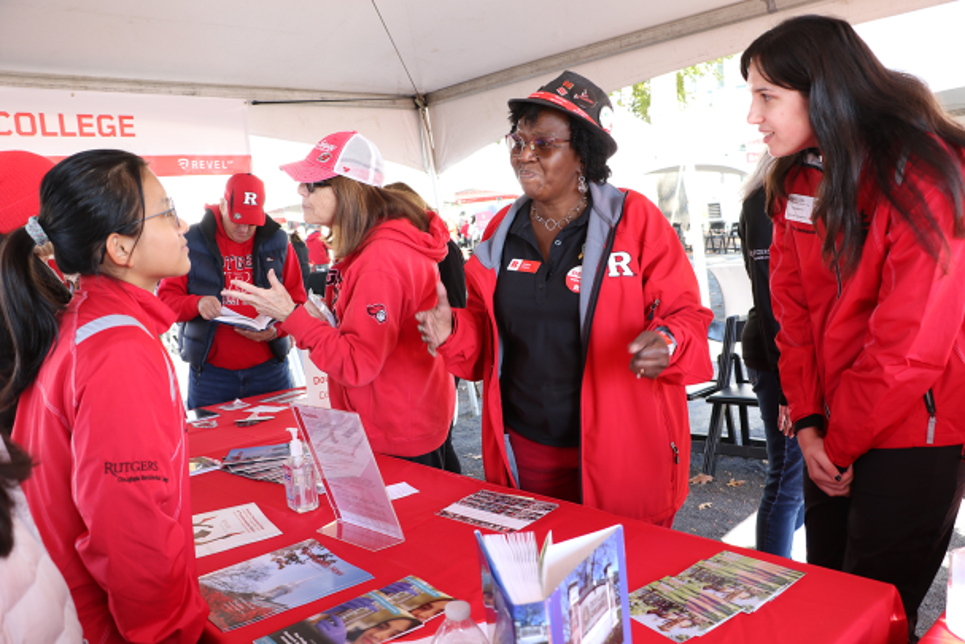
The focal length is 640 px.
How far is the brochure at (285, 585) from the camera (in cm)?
127.2
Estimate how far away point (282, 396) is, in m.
3.031
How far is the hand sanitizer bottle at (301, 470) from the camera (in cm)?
165.7
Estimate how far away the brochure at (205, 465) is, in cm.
208.6
